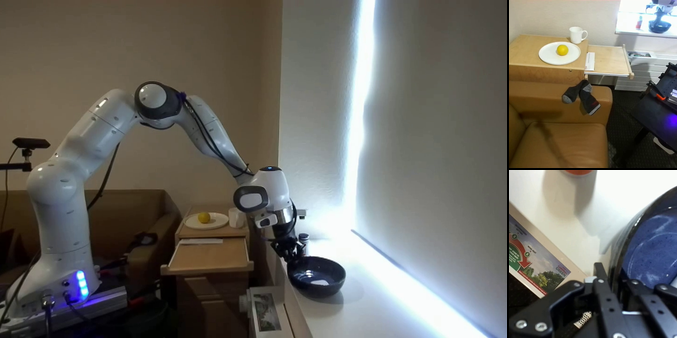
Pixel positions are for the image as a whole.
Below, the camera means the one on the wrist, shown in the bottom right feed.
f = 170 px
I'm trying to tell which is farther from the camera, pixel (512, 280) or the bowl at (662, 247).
pixel (512, 280)
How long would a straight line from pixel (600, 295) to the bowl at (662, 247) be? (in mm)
122 mm
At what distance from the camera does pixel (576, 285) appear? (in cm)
11.7 cm
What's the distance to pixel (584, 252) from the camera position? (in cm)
19.8 cm
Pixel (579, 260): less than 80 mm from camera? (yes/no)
no
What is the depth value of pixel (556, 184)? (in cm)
17.8 cm
